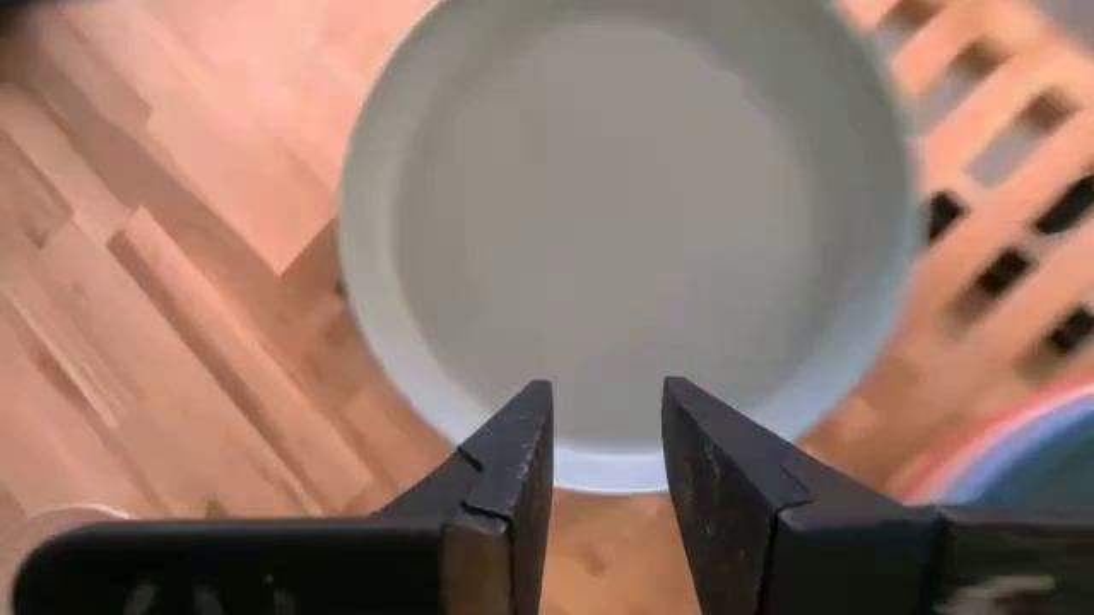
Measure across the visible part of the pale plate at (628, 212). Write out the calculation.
Real size ≈ 18.8 cm
Opposite edges: (341, 246), (913, 246)
Apparent size = 913 − 341 = 572 px
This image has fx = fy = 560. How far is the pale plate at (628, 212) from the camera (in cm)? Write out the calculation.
Distance = focal length × real size ÷ apparent size = 560 × 18.8 ÷ 572 = 18.4 cm
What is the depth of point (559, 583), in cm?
19.4
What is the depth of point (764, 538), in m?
0.065
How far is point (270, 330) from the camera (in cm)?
40.1
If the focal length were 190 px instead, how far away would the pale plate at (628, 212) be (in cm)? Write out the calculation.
Distance = focal length × real size ÷ apparent size = 190 × 18.8 ÷ 572 = 6.2 cm
